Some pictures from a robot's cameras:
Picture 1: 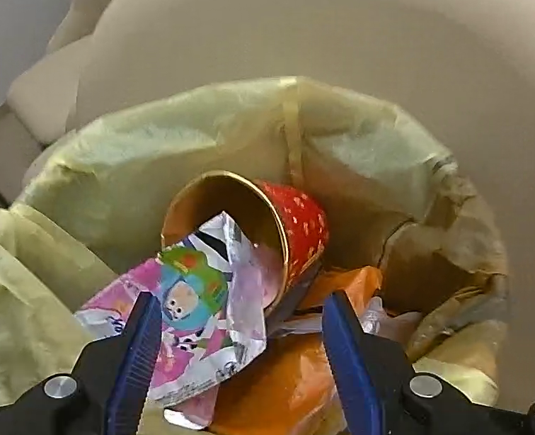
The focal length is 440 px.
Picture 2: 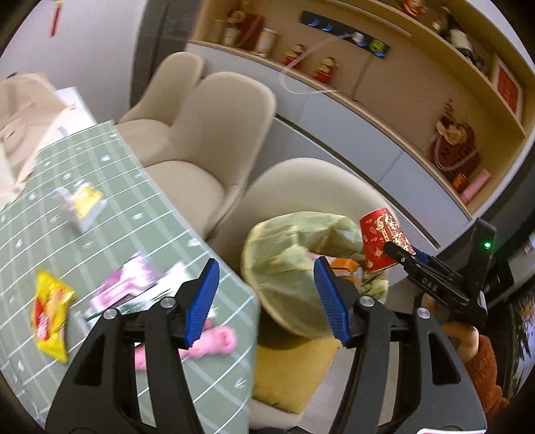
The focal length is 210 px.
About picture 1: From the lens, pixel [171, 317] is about 17.1 cm away.
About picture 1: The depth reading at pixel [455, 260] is 16.3 cm.
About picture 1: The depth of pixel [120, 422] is 7.3 cm.
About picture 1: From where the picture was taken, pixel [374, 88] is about 20.5 cm away.
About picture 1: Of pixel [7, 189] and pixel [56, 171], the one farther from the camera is pixel [7, 189].
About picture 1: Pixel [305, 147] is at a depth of 22.6 cm.
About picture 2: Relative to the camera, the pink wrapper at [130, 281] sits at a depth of 20.9 cm.
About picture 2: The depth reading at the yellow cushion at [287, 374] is 37.8 cm.
